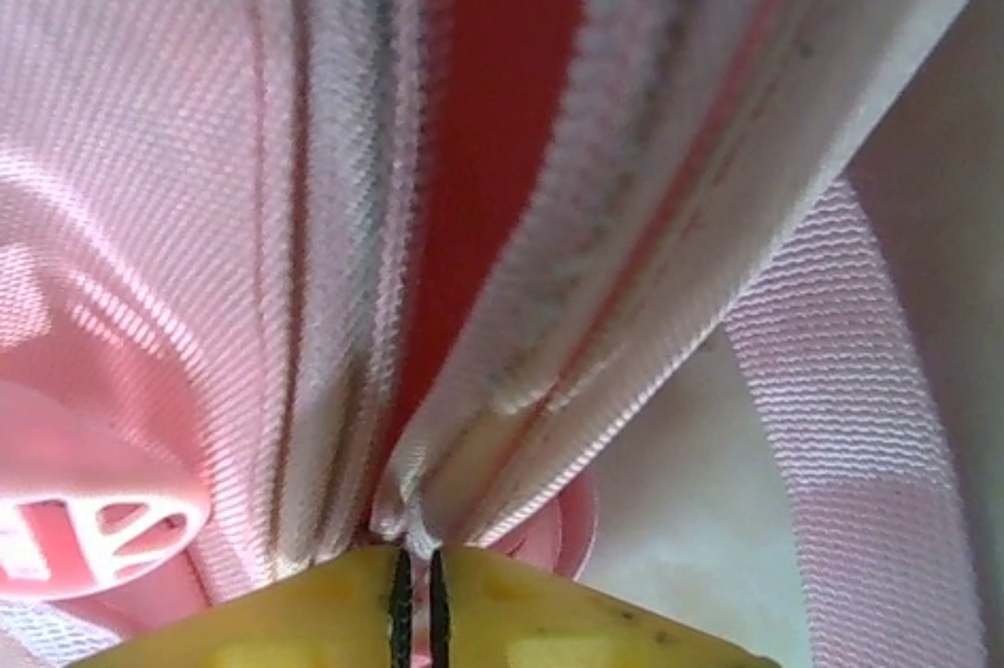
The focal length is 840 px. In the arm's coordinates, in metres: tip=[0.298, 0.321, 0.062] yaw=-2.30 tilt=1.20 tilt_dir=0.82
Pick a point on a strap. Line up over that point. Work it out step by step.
Strap: at (815, 330)
Going straight down, the gripper lands at: (781, 476)
Error right in the image ≈ 0.002 m
Error up in the image ≈ 0.023 m
Image right, in the arm's axes = (cos(yaw), sin(yaw)) = (cos(-2.30), sin(-2.30)) = (-0.666, -0.746)
Image up, in the arm's axes = (-sin(yaw), cos(yaw)) = (0.746, -0.666)
Move = error right * image right + error up * image up = 0.002 * (-0.666, -0.746) + 0.023 * (0.746, -0.666) = (0.016, -0.017) m
New position = tip + move = (0.298, 0.321) + (0.016, -0.017) = (0.314, 0.304) m
Distance to move = sqrt(0.016^2 + (-0.017)^2) = 0.023 m
Lined up before moving (within 0.02 m)? 0.023 >= 0.02, so no
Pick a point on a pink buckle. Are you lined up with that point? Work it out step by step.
Pink buckle: at (73, 511)
Going straight down, the gripper lands at: (781, 476)
Error right in the image ≈ -0.012 m
Error up in the image ≈ 0.012 m, after correcting for the viewing angle (in raw pixels, the point is below the landing spot)
Image right, in the arm's axes = (cos(yaw), sin(yaw)) = (cos(-2.30), sin(-2.30)) = (-0.666, -0.746)
Image up, in the arm's axes = (-sin(yaw), cos(yaw)) = (0.746, -0.666)
Move = error right * image right + error up * image up = -0.012 * (-0.666, -0.746) + 0.012 * (0.746, -0.666) = (0.017, 0.001) m
New position = tip + move = (0.298, 0.321) + (0.017, 0.001) = (0.315, 0.322) m
Distance to move = sqrt(0.017^2 + 0.001^2) = 0.017 m
Lined up (within 0.02 m)? 0.017 < 0.02, so yes
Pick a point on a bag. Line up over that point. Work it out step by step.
Bag: at (262, 145)
Going straight down, the gripper lands at: (781, 476)
Error right in the image ≈ -0.004 m
Error up in the image ≈ 0.051 m
Image right, in the arm's axes = (cos(yaw), sin(yaw)) = (cos(-2.30), sin(-2.30)) = (-0.666, -0.746)
Image up, in the arm's axes = (-sin(yaw), cos(yaw)) = (0.746, -0.666)
Move = error right * image right + error up * image up = -0.004 * (-0.666, -0.746) + 0.051 * (0.746, -0.666) = (0.041, -0.031) m
New position = tip + move = (0.298, 0.321) + (0.041, -0.031) = (0.339, 0.290) m
Distance to move = sqrt(0.041^2 + (-0.031)^2) = 0.051 m
Lined up before moving (within 0.02 m)? 0.051 >= 0.02, so no
